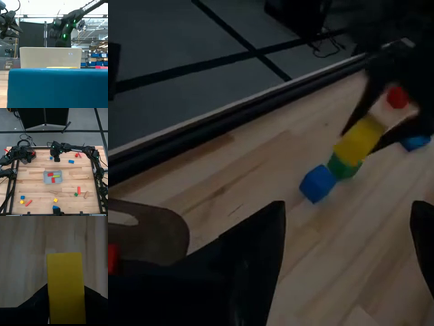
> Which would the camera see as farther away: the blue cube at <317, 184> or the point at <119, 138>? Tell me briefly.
That would be the point at <119, 138>.
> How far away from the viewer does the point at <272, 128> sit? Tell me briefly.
Its depth is about 42.2 centimetres.
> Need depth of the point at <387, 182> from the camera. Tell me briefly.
I'd say 40.8 centimetres.
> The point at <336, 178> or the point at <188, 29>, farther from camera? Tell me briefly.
Looks like the point at <188, 29>.
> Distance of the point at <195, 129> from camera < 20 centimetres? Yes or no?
no
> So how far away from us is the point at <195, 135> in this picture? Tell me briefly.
Its depth is about 36.0 centimetres.
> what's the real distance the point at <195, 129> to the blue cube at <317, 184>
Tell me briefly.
Around 15.7 centimetres, point to point.
